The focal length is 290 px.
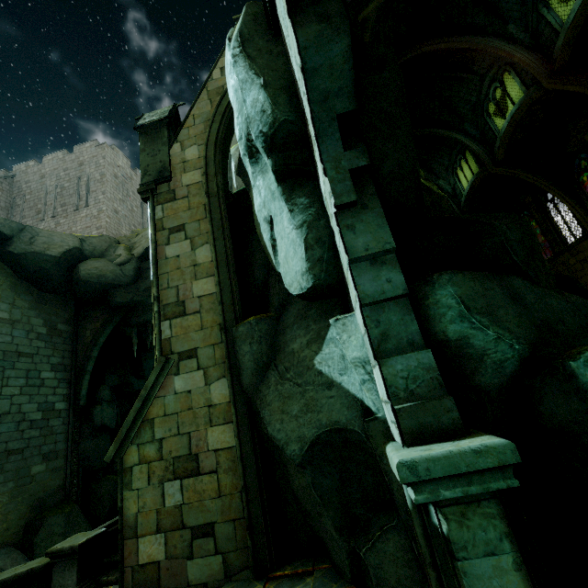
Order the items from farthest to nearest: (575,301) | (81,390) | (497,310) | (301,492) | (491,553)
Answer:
(81,390) > (301,492) > (575,301) > (497,310) > (491,553)

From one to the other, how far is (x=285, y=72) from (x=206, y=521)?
783cm

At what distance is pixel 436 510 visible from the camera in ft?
8.07

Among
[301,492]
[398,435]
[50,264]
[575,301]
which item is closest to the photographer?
[398,435]

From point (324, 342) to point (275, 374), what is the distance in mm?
1238

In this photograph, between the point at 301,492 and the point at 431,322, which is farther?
the point at 301,492

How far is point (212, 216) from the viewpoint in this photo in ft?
24.6

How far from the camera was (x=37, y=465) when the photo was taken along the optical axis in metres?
15.4

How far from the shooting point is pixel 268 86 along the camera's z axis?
439cm

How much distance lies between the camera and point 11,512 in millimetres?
13820

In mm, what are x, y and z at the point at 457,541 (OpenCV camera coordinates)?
(1292, 1951, 2316)

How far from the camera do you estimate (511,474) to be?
2.32 metres

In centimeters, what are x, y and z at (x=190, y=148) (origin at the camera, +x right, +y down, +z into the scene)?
(-296, -417, 841)

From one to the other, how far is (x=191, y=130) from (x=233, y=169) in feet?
29.3

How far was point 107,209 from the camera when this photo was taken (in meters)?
24.4

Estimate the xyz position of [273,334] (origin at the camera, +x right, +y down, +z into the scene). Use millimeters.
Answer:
(-425, 840, 6043)

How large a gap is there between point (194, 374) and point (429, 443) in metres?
4.97

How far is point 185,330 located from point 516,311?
20.0 feet

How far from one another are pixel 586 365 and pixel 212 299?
6188mm

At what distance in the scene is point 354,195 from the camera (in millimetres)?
3617

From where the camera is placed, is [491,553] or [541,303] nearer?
[491,553]

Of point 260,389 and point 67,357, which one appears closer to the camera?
point 260,389

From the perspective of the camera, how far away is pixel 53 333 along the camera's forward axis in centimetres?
1816
